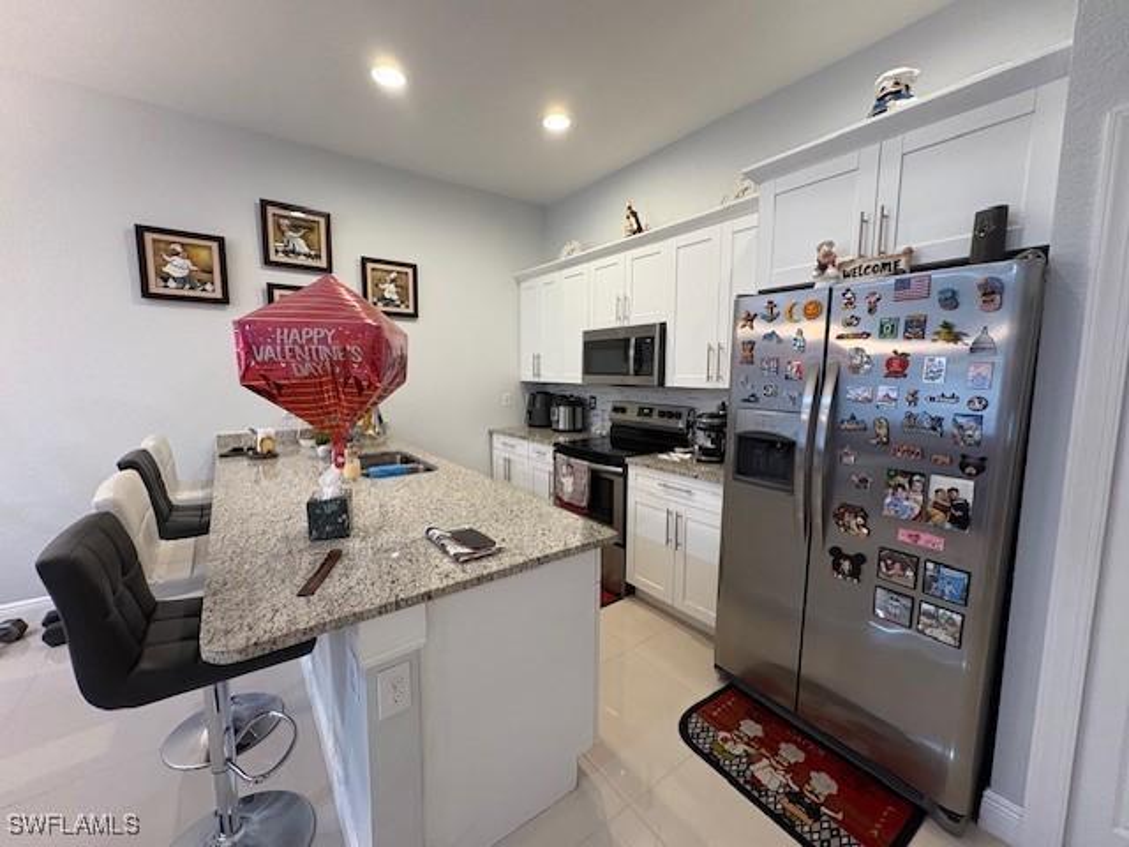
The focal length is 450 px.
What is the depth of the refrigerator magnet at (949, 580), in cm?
135.7
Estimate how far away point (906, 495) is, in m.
1.425
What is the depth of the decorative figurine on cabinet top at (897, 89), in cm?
164.1
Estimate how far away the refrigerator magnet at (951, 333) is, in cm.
132.2
